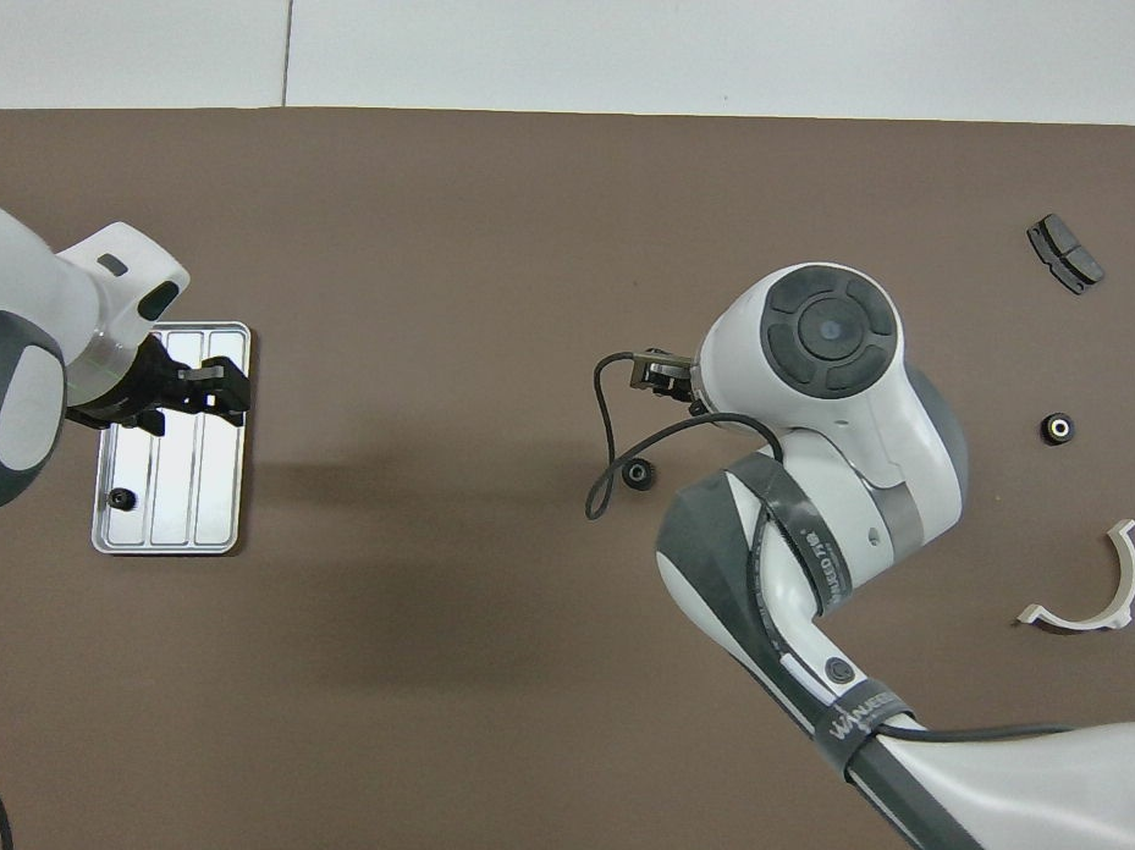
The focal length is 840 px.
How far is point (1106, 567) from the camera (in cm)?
86.1
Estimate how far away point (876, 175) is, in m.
0.925
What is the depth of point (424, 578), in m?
0.857
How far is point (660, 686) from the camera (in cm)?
85.1
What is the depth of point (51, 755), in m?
0.819
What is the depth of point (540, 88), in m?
0.936
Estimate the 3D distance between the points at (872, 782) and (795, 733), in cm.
47.9
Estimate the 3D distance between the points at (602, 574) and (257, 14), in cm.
74.1
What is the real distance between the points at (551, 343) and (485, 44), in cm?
35.4
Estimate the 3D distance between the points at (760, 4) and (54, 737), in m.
1.076
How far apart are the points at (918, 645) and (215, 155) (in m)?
0.920
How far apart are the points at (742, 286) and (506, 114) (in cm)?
32.6
